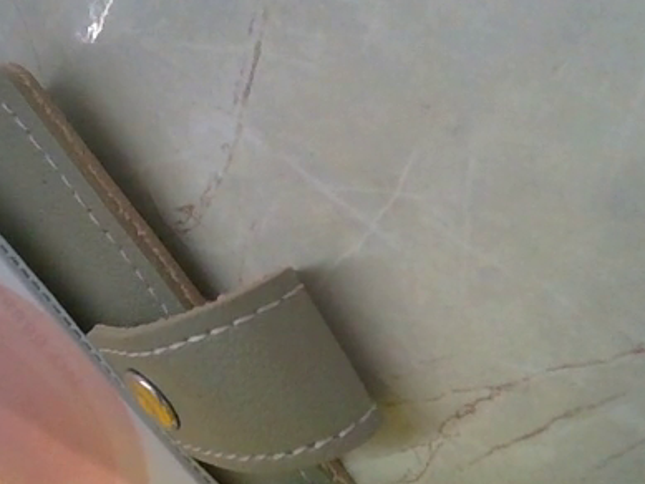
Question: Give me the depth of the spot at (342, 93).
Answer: 67 millimeters

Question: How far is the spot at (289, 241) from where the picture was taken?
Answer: 77 millimeters

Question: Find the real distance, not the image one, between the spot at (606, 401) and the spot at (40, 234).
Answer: 71 millimeters

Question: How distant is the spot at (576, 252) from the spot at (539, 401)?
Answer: 18 millimeters

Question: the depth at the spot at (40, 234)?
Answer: 85 millimeters

